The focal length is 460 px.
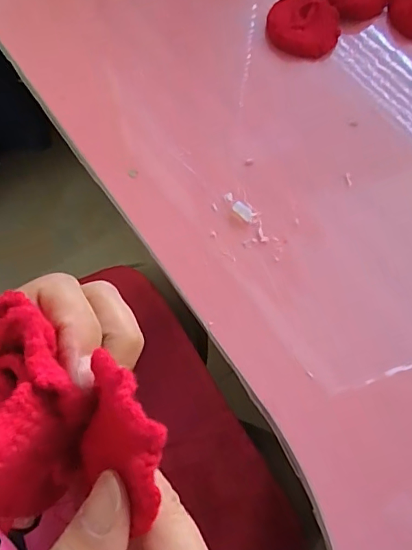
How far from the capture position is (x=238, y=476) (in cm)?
49.8

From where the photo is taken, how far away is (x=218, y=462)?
0.505 m

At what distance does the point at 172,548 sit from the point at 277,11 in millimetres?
342

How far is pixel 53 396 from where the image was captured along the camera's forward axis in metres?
0.148

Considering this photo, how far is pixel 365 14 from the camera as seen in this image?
1.121 feet

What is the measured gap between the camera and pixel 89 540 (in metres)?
0.127

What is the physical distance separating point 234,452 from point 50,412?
1.290 feet

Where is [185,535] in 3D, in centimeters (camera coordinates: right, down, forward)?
(-0.6, 7.5, 13.6)

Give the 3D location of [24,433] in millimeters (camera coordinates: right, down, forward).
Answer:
(-54, 47, 137)

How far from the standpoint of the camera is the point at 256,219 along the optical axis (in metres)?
0.292

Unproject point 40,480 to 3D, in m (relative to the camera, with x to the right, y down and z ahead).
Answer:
(-0.052, 0.064, 0.146)

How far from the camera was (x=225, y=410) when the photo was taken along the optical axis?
515 mm

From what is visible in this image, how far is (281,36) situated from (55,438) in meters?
0.305

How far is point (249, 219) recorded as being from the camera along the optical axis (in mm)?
291

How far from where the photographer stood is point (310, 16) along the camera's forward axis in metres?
0.329
